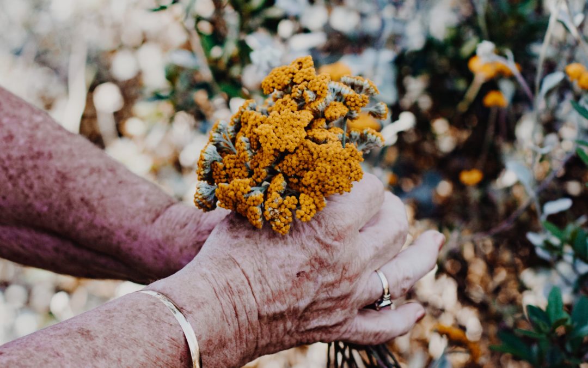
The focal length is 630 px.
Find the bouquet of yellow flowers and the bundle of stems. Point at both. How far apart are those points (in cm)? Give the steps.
Bouquet of yellow flowers: pixel (289, 148), depth ≈ 30.0 cm
Bundle of stems: pixel (360, 356), depth ≈ 35.5 cm
Gap in the image plane ≈ 12.1 cm
Depth gap = 35.5 - 30.0 = 5.5 cm
Straight-line distance = sqrt(gap in the image plane^2 + depth gap^2) = sqrt(12.1^2 + 5.5^2) = 13.3 cm
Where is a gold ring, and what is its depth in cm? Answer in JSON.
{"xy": [385, 294], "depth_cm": 35.8}
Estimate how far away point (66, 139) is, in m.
0.403
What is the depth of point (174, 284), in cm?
31.1
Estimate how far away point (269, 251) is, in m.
0.323
